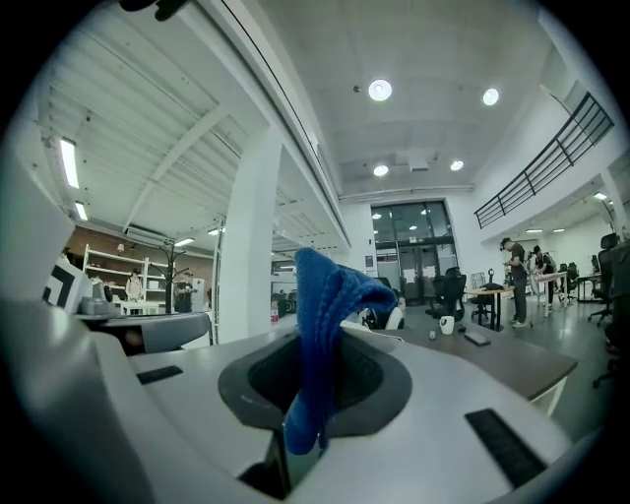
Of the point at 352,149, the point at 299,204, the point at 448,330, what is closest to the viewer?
the point at 448,330

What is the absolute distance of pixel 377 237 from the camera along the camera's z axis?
20.333 feet

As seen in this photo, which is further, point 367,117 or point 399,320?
point 367,117

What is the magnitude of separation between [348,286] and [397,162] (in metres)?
6.426

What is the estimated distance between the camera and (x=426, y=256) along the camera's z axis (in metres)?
5.377

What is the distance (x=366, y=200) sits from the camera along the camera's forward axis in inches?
245.91

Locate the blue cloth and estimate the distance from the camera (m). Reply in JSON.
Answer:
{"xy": [325, 334], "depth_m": 0.086}

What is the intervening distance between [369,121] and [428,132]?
85.38 inches

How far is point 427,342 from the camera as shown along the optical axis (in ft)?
1.989

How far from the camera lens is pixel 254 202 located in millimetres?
835

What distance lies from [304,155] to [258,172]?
1.107m

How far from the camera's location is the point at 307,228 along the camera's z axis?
4.159 m

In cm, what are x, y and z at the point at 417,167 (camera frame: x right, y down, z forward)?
(339.0, -291.1, 412.3)

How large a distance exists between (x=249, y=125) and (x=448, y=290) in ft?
10.279

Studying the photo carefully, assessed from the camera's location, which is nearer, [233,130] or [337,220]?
[233,130]

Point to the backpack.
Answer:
[386,318]

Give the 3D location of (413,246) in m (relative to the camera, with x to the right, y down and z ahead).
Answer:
(4.000, -0.253, 5.630)

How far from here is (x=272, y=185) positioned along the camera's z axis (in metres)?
1.028

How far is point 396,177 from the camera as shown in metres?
5.578
